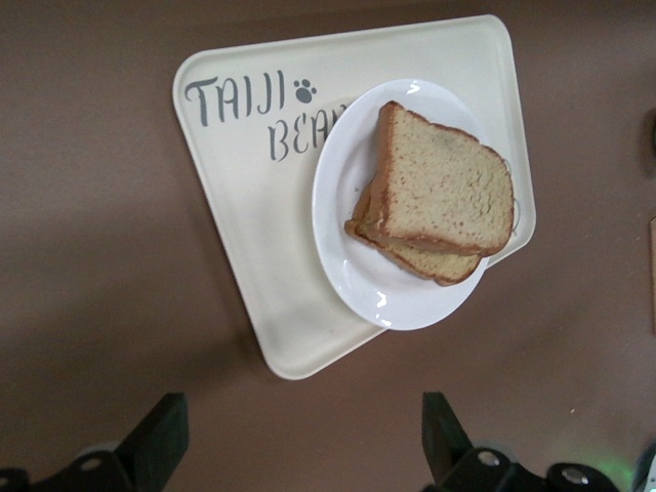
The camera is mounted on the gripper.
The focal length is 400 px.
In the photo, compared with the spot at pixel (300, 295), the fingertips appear lower.
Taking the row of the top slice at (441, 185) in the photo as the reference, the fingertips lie below it.
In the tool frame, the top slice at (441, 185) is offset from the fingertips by 4.0 in to the right, 4.0 in up and 6.8 in forward.
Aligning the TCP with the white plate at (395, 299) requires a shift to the right.
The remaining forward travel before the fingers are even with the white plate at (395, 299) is 8.5 in.
